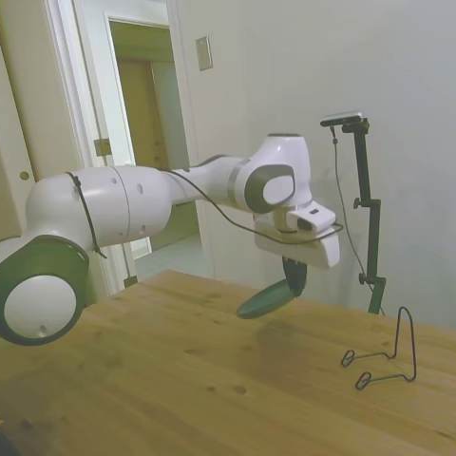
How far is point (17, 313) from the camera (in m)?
0.374
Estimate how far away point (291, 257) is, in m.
0.790
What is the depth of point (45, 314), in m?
0.386
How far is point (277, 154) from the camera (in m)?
0.658
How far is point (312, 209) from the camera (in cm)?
71.8
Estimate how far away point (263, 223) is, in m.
0.801
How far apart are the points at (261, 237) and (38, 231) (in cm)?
49.0
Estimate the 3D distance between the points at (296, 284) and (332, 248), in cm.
14.0
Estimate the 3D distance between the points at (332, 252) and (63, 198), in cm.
48.1
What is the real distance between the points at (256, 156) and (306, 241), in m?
0.198
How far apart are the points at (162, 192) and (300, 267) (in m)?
0.380
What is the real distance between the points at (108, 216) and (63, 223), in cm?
5.4
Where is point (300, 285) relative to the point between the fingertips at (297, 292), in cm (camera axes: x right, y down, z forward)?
0.2, -1.8, -2.0
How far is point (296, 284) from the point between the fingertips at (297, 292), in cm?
3.1
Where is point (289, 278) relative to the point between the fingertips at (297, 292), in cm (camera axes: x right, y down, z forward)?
-2.1, -3.1, -1.1
